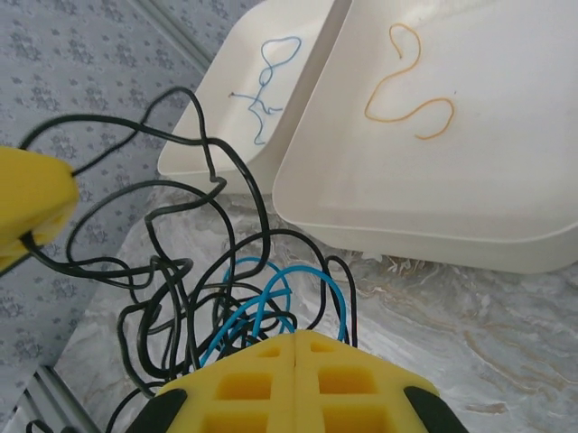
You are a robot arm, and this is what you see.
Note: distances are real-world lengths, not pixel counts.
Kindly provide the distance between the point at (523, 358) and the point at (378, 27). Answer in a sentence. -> The point at (523, 358) and the point at (378, 27) sit about 408 millimeters from each other.
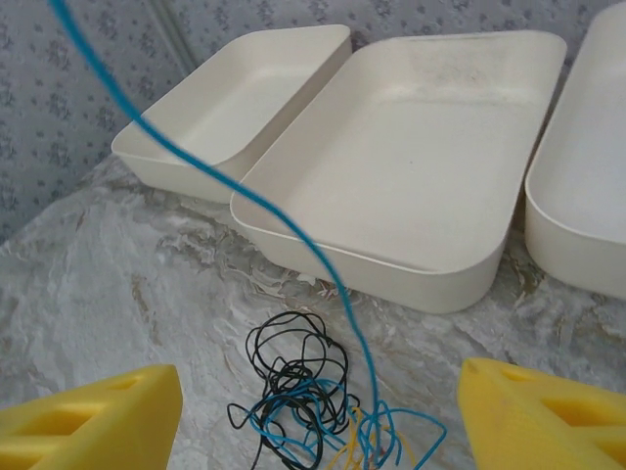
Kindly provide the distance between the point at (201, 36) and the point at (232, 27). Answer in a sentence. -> The point at (201, 36) and the point at (232, 27) sit about 101 millimeters from each other.
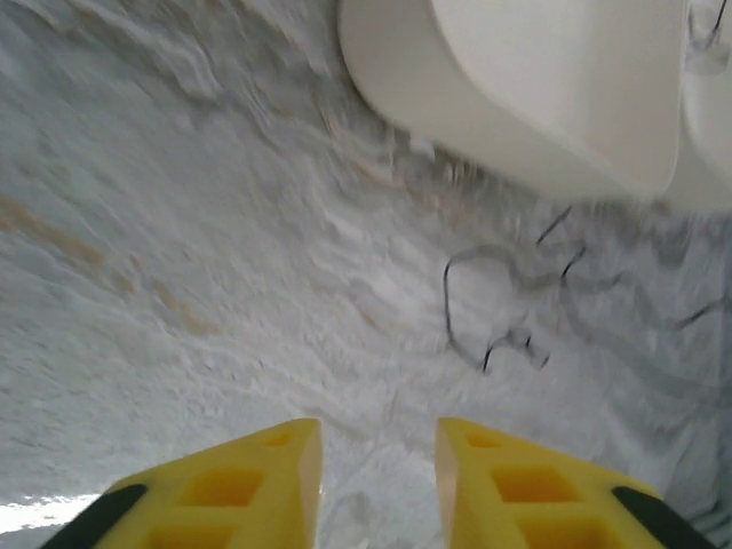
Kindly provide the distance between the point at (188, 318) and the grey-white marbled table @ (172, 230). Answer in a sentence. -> The point at (188, 318) and the grey-white marbled table @ (172, 230) sit about 37 millimeters from each other.
